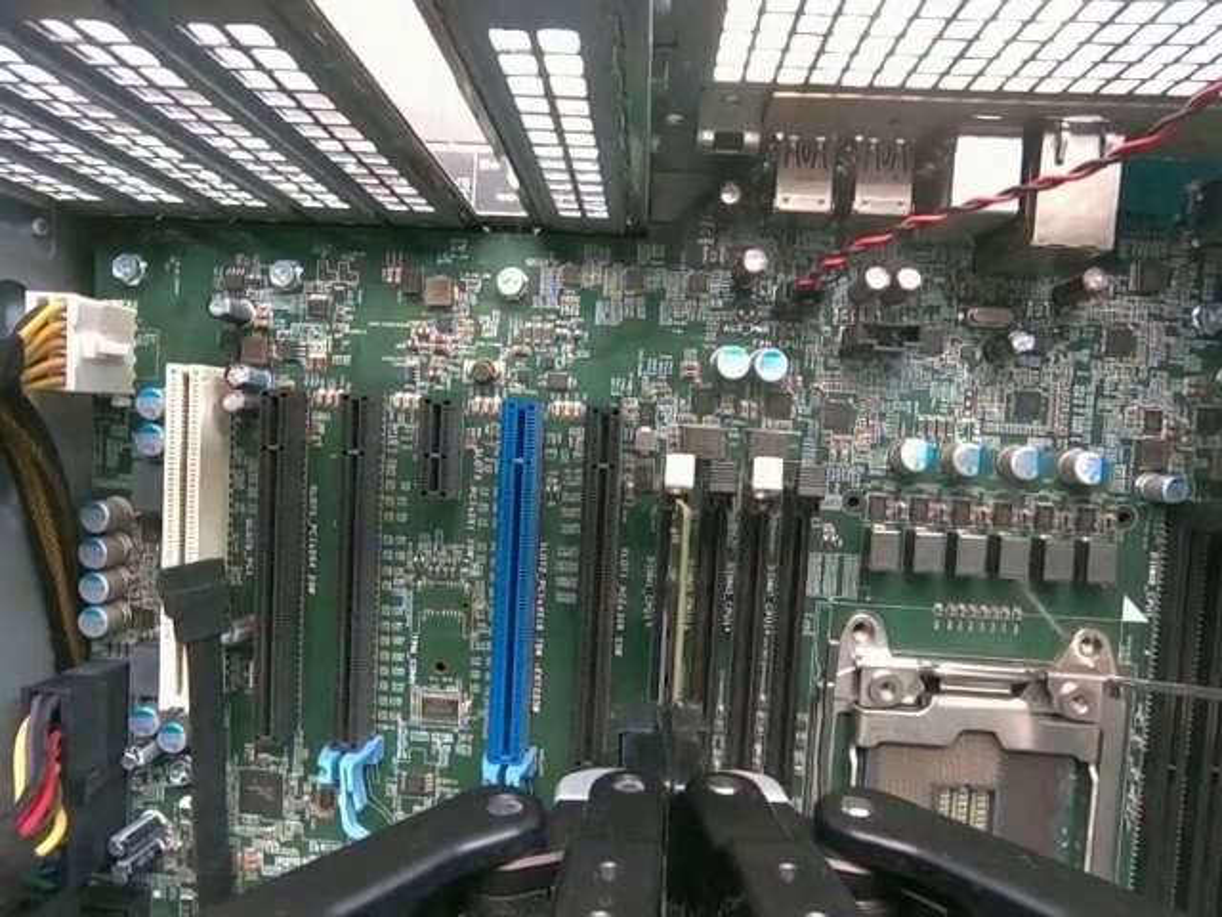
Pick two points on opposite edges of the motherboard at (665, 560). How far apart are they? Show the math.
True size ≈ 26.5 cm
Endpoints: (131, 568), (1166, 554)
Size in the image = √((1166 − 131)² + (568 − 554)²) = 1035 px
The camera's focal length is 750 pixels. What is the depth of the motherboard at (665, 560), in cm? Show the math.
Depth = focal length × true size ÷ size in the image = 750 × 26.5 ÷ 1035 = 19.2 cm
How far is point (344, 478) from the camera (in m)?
0.184
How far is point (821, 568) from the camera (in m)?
0.189
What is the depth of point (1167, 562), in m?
0.184
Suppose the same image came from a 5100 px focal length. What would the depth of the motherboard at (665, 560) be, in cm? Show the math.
Depth = focal length × true size ÷ size in the image = 5100 × 26.5 ÷ 1035 = 130.6 cm
